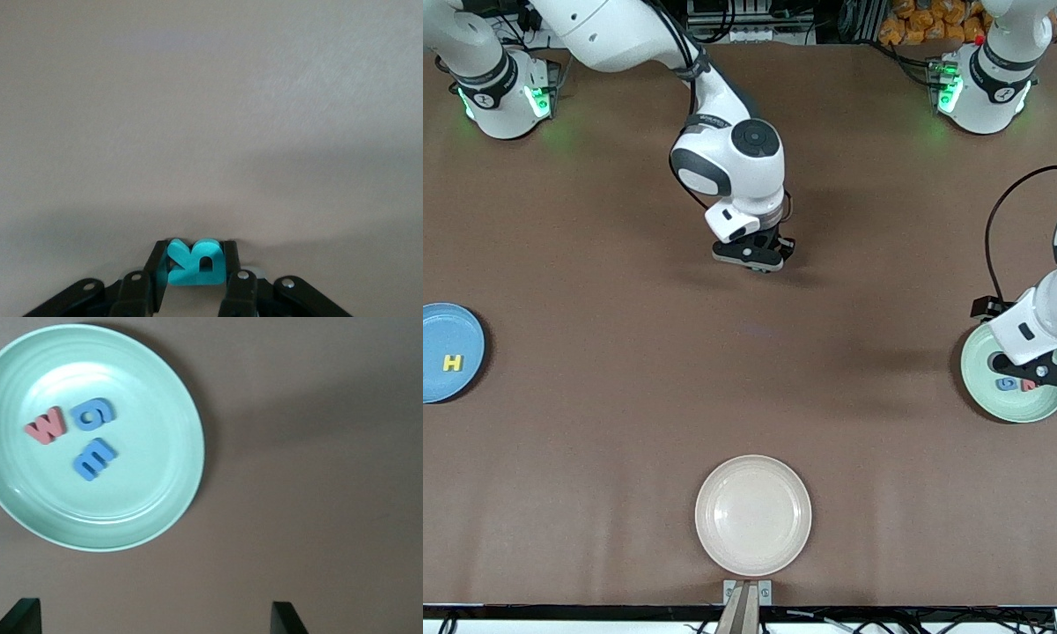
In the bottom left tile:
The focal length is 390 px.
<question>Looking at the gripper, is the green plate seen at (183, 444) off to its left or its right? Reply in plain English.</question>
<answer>Measured against the claw, the green plate seen at (183, 444) lies right.</answer>
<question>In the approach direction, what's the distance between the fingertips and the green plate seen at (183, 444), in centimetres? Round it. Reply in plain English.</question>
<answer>Counting only the direction the gripper points, the green plate seen at (183, 444) is ahead of the jaw tips by 17 cm.</answer>
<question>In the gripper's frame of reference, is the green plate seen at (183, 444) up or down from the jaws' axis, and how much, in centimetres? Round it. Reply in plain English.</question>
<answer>The gripper's vertical error to the green plate seen at (183, 444), expressed in its own frame, is 7 cm up.</answer>
